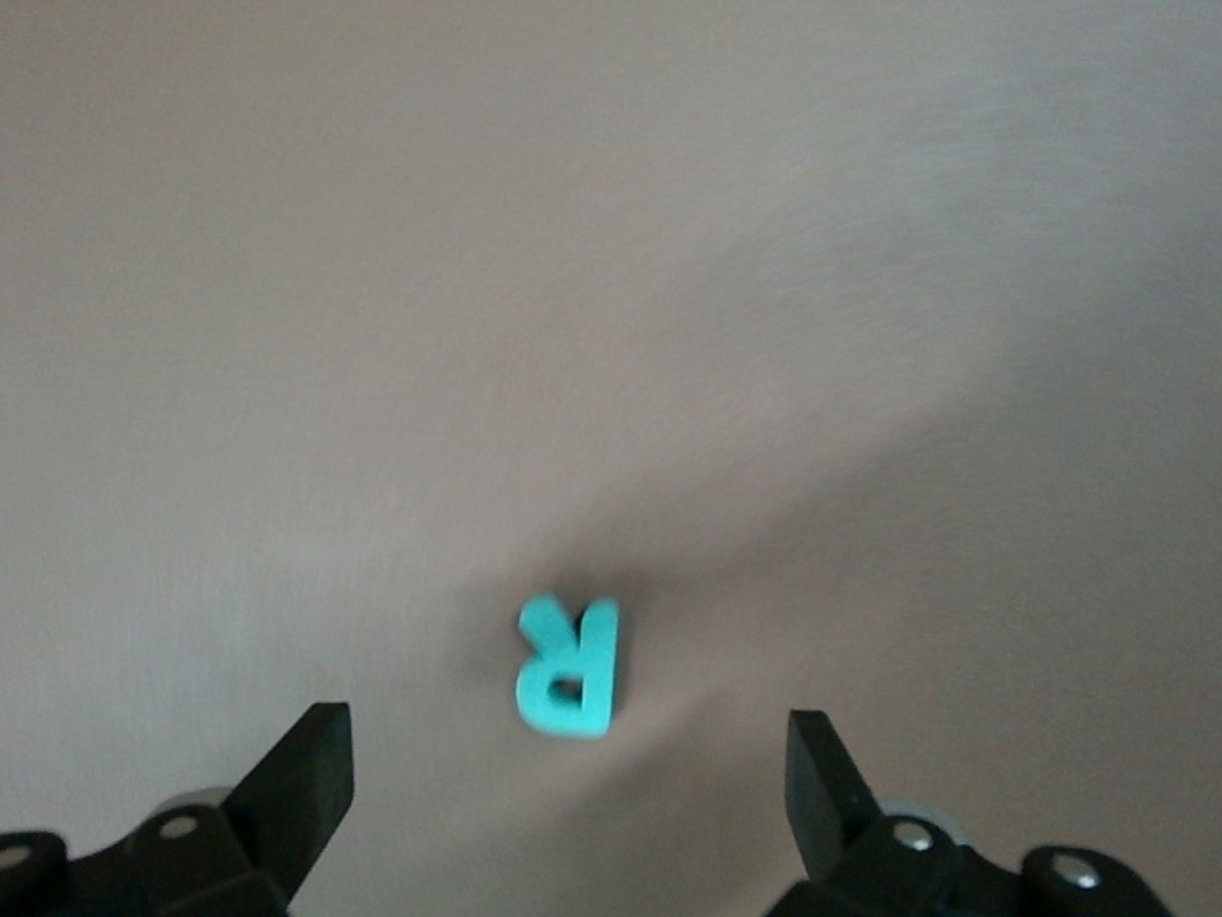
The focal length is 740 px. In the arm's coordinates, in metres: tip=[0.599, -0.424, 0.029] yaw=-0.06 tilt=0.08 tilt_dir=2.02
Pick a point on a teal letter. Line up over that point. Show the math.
Teal letter: at (566, 682)
Spot straight below the gripper: (582, 702)
Offset right in the image ≈ -0.005 m
Offset up in the image ≈ 0.004 m
Image right, in the arm's axes = (cos(yaw), sin(yaw)) = (cos(-0.06), sin(-0.06)) = (0.998, -0.060)
Image up, in the arm's axes = (-sin(yaw), cos(yaw)) = (0.060, 0.998)
Move = offset right × image right + offset up × image up = -0.005 × (0.998, -0.060) + 0.004 × (0.060, 0.998) = (-0.005, 0.004) m
New position = tip + move = (0.599, -0.424) + (-0.005, 0.004) = (0.594, -0.420) m
Length of the move = √((-0.005)² + 0.004²) = 0.006 m
Lined up to begin with (within 0.02 m)? 0.006 < 0.02, so yes
